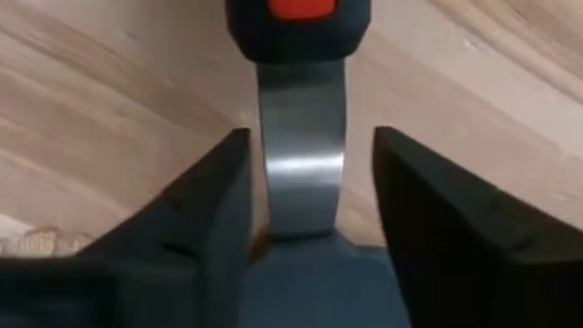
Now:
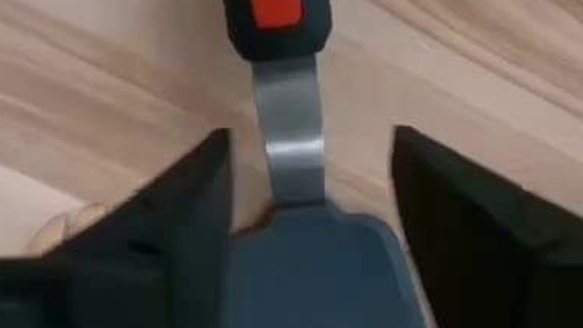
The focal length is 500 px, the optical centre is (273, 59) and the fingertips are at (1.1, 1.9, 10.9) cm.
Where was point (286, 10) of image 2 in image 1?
out of view
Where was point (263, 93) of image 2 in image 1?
[271, 99]
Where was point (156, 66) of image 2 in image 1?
[127, 59]
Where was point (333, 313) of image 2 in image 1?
out of view
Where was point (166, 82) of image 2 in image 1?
[141, 80]
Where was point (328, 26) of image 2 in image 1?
[366, 21]
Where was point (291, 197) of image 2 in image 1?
[292, 228]
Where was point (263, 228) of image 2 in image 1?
[260, 261]
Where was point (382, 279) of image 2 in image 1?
[390, 319]
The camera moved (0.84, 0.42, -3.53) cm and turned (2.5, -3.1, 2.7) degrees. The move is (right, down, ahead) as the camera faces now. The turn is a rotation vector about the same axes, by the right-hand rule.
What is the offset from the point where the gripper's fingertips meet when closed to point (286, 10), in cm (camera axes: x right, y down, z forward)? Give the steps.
Match in image 1: out of view, so can't triangulate
Estimated depth: about 12.1 cm
Right of the camera = (x - centre x) * depth / focal length = (286 - 273) * 12.1 / 500 = 0.3 cm
Down from the camera = (y - centre y) * depth / focal length = (10 - 59) * 12.1 / 500 = -1.2 cm
Offset = (right, down, depth) - fingertips = (0.3, -1.2, 12.1) - (1.1, 1.9, 10.9) = (-0.8, -3.1, 1.2) cm
Is that point where the fingertips would close? no
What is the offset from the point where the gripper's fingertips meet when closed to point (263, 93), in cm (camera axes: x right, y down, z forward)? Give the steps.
Match in image 1: (271, 99)
Lens distortion: small
Without the rotation = (271, 99) rotated by (-2.5, 3.1, -2.7) degrees = (301, 121)
Parallax in x = 301 - 263 = 38 px
Pixels from centre = 301 - 273 = 28 px
Depth = (focal length * move right - pixels from centre * move ahead) / parallax = (500 * 0.84 - 28 * (-3.53)) / 38 = (420 - (-98.84)) / 38 = 518.84 / 38 = 13.7 cm
Right of the camera = (x - centre x) * depth / focal length = (263 - 273) * 13.7 / 500 = -0.3 cm
Down from the camera = (y - centre y) * depth / focal length = (93 - 59) * 13.7 / 500 = 0.9 cm
Offset = (right, down, depth) - fingertips = (-0.3, 0.9, 13.7) - (1.1, 1.9, 10.9) = (-1.4, -1.0, 2.8) cm
Is that point where the fingertips would close? no
